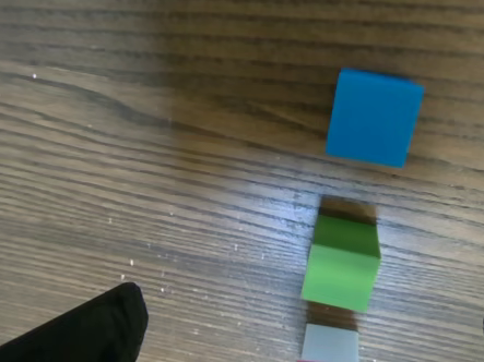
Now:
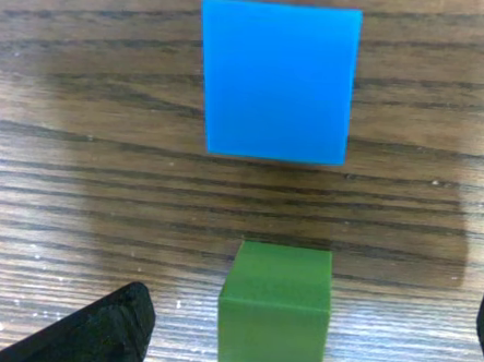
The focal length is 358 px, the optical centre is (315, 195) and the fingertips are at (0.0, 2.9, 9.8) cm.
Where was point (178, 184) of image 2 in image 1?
[280, 172]
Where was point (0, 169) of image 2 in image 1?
[163, 152]
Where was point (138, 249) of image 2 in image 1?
[243, 214]
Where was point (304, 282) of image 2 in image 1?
[363, 242]
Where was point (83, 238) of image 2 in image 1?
[207, 203]
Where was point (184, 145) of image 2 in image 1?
[289, 146]
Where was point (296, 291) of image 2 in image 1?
[359, 246]
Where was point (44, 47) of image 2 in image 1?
[212, 78]
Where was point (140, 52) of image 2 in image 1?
[272, 87]
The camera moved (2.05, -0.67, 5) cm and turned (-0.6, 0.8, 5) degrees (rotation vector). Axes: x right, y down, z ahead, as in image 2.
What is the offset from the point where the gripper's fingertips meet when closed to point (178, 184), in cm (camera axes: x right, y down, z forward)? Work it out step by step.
Match in image 1: (280, 172)
Lens distortion: small
Without the rotation = (280, 172) rotated by (0.6, -0.8, -5) degrees = (273, 172)
Parallax in x = 273 - 178 = 95 px
Pixels from centre = 273 - 315 = -42 px
Depth = (focal length · move right - pixels from centre · move ahead) / parallax = (358 · 2.05 - (-42) · 5) / 95 = (733.9 - (-210)) / 95 = 943.9 / 95 = 9.9 cm
Right of the camera = (x - centre x) · depth / focal length = (178 - 315) · 9.9 / 358 = -3.8 cm
Down from the camera = (y - centre y) · depth / focal length = (184 - 195) · 9.9 / 358 = -0.3 cm
From the fingertips = (right, down, depth) - fingertips = (-3.8, -0.3, 9.9) - (0.0, 2.9, 9.8) = (-3.8, -3.2, 0.1) cm
If I closed now, would that point be between the fingertips? no
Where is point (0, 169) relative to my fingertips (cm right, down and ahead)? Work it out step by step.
Match in image 1: (163, 152)
Lens distortion: small
Without the rotation = (163, 152) rotated by (0.6, -0.8, -5) degrees = (154, 162)
Parallax in x = 154 - 0 = 154 px
Pixels from centre = 154 - 315 = -161 px
Depth = (focal length · move right - pixels from centre · move ahead) / parallax = (358 · 2.05 - (-161) · 5) / 154 = (733.9 - (-805)) / 154 = 1538.9 / 154 = 10.0 cm
Right of the camera = (x - centre x) · depth / focal length = (0 - 315) · 10.0 / 358 = -8.8 cm
Down from the camera = (y - centre y) · depth / focal length = (169 - 195) · 10.0 / 358 = -0.7 cm
From the fingertips = (right, down, depth) - fingertips = (-8.8, -0.7, 10.0) - (0.0, 2.9, 9.8) = (-8.8, -3.6, 0.2) cm
If I closed now, would that point be between the fingertips? no
